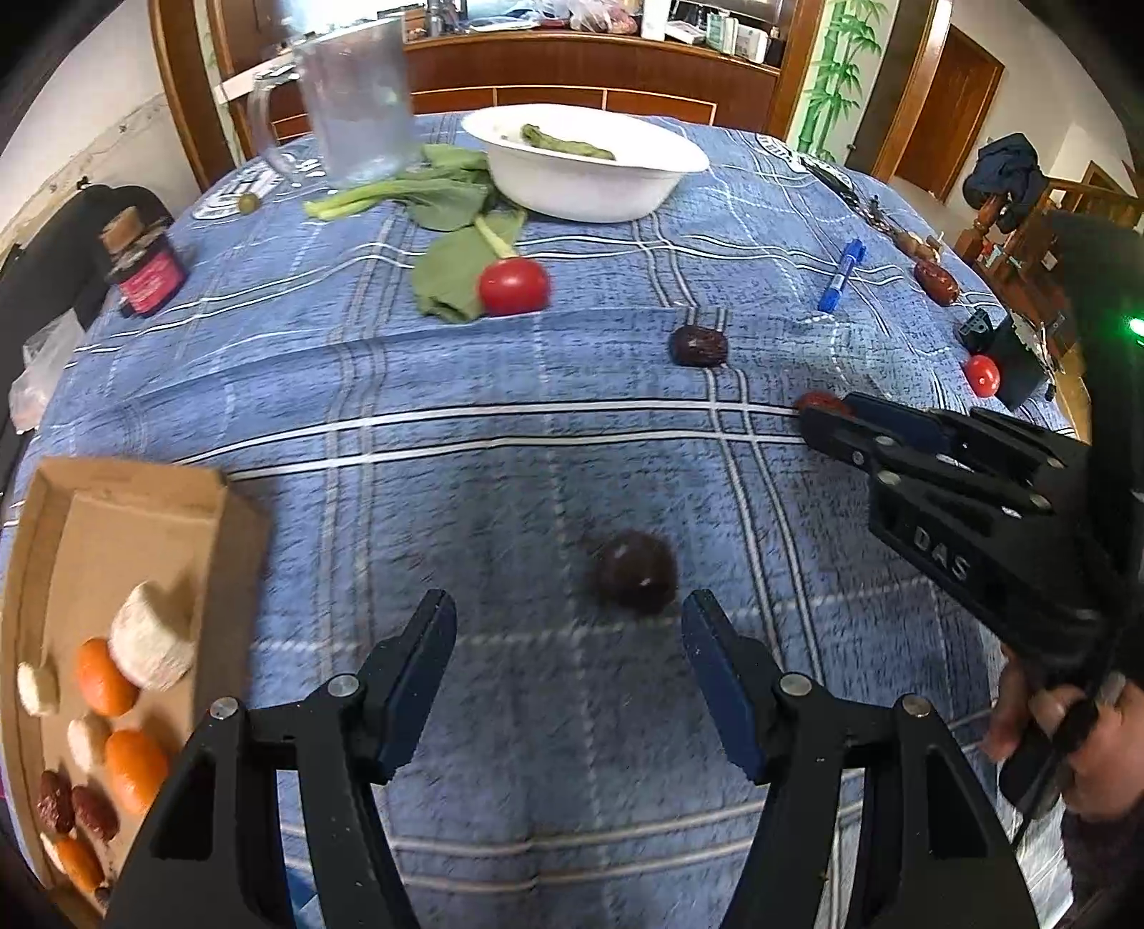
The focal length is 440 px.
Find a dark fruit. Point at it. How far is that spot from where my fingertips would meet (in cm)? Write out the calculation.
Where the fingertips would meet: pixel (569, 595), depth ≈ 13.1 cm
Dark fruit: pixel (635, 583), depth ≈ 12.7 cm
Forward = object depth − fingertip depth = 12.7 − 13.1 = -0.4 cm
Right of the fingertips ≈ 2.0 cm
Down from the fingertips ≈ -0.5 cm
Total distance = √(forward² + right² + down²) = √((-0.4)² + 2.0² + (-0.5)²) = 2.1 cm
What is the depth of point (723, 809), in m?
0.108
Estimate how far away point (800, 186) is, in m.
0.303
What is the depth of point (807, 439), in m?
0.167
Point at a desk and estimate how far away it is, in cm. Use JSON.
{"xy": [500, 372], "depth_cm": 17.4}
